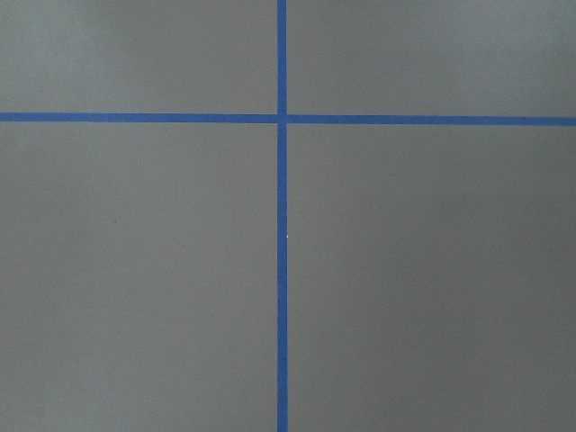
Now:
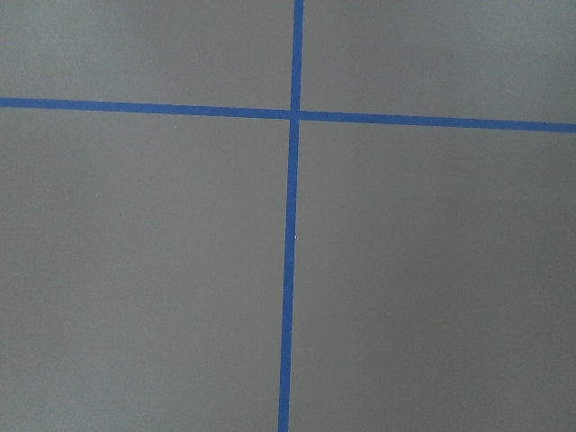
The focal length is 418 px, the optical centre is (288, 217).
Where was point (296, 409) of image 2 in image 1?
[295, 406]
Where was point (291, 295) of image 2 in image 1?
[285, 294]
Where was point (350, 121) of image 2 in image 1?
[336, 122]
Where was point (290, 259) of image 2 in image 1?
[283, 258]
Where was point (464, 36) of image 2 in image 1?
[442, 38]
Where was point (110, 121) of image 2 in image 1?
[103, 131]
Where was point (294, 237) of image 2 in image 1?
[286, 236]
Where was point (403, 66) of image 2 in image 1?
[385, 68]
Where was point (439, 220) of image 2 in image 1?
[427, 215]
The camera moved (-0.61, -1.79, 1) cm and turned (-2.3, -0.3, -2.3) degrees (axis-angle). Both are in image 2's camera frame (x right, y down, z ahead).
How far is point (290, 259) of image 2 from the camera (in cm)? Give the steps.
Same point in image 1: (283, 258)
Lens distortion: small
Corrected for the turn = (283, 258) rotated by (2.3, 0.3, 2.3) degrees = (284, 241)
Parallax in y = 241 - 259 = -18 px
Pixels from centre = 241 - 217 = 24 px
Depth = (focal length × move down - pixels from centre × move ahead) / parallax = (418 × (-1.79) - 24 × 1) / (-18) = (-748.22 - 24) / (-18) = -772.22 / (-18) = 42.9 cm
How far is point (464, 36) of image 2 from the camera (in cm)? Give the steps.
Same point in image 1: (442, 38)
Lens distortion: small
Corrected for the turn = (442, 38) rotated by (2.3, 0.3, 2.3) degrees = (455, 24)
Parallax in y = 24 - 36 = -12 px
Pixels from centre = 24 - 217 = -193 px
Depth = (focal length × move down - pixels from centre × move ahead) / parallax = (418 × (-1.79) - (-193) × 1) / (-12) = (-748.22 - (-193)) / (-12) = -555.22 / (-12) = 46.3 cm
